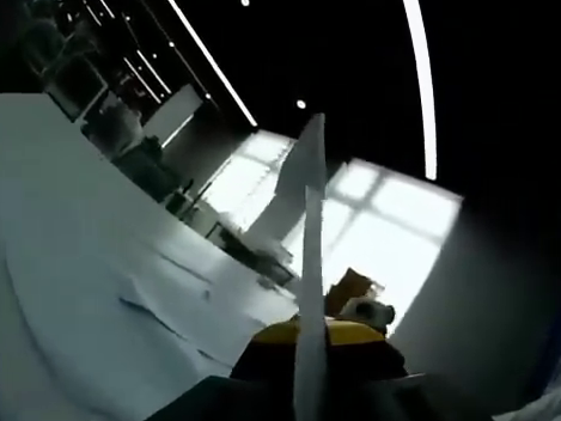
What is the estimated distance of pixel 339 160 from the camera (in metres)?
3.550

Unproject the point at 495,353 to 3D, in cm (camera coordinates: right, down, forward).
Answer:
(184.4, 133.3, 133.8)

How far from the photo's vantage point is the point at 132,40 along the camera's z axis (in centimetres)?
195.2

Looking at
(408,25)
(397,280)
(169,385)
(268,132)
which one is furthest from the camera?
(268,132)

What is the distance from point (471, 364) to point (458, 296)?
0.711m

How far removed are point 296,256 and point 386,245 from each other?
3.485 ft

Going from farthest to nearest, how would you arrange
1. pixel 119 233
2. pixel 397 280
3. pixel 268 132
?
pixel 268 132, pixel 397 280, pixel 119 233

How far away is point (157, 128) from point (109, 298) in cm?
580.5

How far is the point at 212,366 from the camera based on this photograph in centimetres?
26.5

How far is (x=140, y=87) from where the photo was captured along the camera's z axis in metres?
5.252

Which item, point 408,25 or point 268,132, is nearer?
point 408,25

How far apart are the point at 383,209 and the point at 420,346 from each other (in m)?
1.615

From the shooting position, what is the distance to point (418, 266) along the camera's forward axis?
224.0 centimetres

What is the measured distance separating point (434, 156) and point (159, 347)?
2482 mm

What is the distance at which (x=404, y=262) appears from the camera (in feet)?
7.647

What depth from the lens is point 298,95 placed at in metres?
3.260

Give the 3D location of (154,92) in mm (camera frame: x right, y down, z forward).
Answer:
(-3426, -3020, 5550)

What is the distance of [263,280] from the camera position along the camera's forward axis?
1.373m

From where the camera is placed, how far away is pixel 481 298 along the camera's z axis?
1.711m

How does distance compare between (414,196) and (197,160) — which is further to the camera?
(197,160)

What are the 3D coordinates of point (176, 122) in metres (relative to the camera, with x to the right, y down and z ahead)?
(-2.488, -2.003, 5.299)

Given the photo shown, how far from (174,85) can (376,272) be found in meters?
6.091

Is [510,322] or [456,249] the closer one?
[510,322]
